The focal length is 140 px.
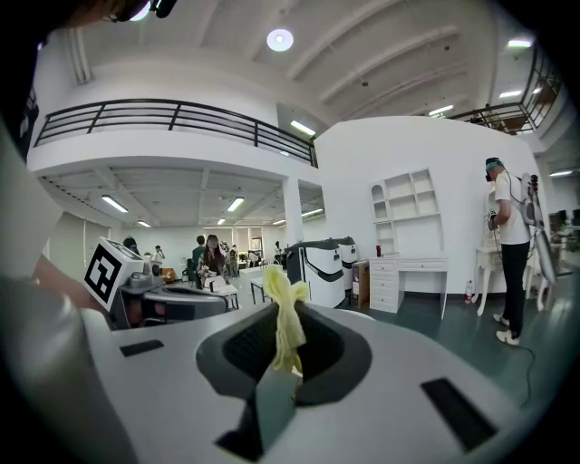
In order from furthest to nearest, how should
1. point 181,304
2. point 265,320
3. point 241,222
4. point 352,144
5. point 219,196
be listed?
point 241,222, point 219,196, point 352,144, point 181,304, point 265,320

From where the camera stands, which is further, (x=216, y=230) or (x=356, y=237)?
(x=216, y=230)

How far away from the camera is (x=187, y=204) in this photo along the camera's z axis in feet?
10.636

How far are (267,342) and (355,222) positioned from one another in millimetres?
2586

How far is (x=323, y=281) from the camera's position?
1507mm

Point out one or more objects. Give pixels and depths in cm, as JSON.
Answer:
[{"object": "crumpled strip", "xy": [286, 317], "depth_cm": 9.2}]

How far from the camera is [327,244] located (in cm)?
160.3

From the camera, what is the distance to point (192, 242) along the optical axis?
5.037 m

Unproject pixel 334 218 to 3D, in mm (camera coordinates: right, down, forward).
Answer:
(934, -326, 2708)

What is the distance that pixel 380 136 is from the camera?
5.966ft

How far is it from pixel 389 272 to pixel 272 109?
13.778 feet

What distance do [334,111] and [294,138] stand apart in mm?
2887

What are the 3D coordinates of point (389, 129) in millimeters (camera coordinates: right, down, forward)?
(1704, -1802, 1673)

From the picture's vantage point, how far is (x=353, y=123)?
216.0 cm

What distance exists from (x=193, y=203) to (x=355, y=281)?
13.702ft

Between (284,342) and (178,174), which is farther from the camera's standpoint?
(178,174)

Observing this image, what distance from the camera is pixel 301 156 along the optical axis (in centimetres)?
288.6

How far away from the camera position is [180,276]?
15.304 feet
